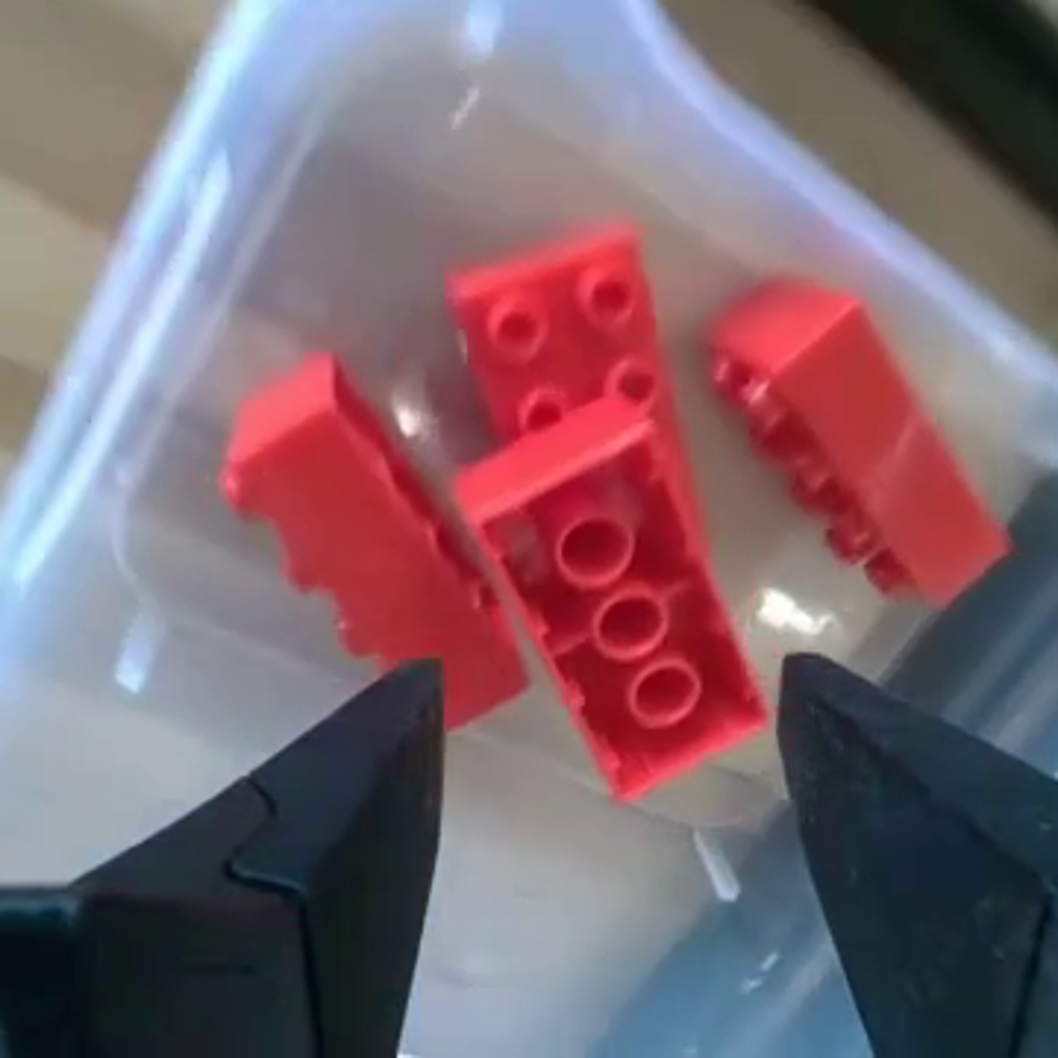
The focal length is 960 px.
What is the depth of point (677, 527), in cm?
15.3
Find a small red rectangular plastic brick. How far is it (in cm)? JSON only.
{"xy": [812, 380], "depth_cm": 16.2}
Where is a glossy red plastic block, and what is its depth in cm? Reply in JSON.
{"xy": [315, 474], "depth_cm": 15.1}
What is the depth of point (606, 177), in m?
0.174
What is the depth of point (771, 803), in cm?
24.8
